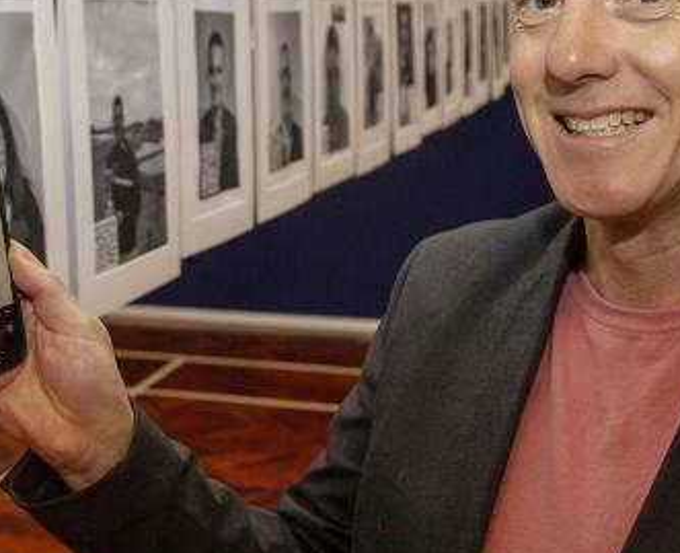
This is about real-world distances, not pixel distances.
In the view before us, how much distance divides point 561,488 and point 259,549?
1.14ft

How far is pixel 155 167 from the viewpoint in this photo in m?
2.42

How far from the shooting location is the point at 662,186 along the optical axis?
1.22 m

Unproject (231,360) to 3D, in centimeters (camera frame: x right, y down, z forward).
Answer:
(-73, 56, 853)

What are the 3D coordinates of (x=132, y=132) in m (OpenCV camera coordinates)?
(-0.37, -0.26, 2.30)

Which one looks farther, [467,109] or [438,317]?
[467,109]

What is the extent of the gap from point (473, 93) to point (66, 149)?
4588 mm

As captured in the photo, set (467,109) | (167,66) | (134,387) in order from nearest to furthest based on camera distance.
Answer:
(167,66)
(467,109)
(134,387)

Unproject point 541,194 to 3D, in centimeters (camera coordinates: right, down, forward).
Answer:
(139, -57, 892)

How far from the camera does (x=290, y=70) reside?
339 centimetres

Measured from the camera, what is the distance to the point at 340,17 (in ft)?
12.7

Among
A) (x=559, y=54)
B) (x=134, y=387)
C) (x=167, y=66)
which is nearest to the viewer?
(x=559, y=54)

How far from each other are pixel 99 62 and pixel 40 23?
24 centimetres

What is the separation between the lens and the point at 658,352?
1310mm

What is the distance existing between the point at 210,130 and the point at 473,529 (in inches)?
64.5

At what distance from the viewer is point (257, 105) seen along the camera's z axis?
3101 mm

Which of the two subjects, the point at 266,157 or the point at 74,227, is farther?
the point at 266,157

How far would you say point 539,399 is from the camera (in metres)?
1.37

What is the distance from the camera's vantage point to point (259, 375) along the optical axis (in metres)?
8.13

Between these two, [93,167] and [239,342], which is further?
[239,342]

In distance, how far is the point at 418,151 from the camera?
9.21m

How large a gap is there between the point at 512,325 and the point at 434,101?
4.11m

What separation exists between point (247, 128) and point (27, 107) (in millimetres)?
1126
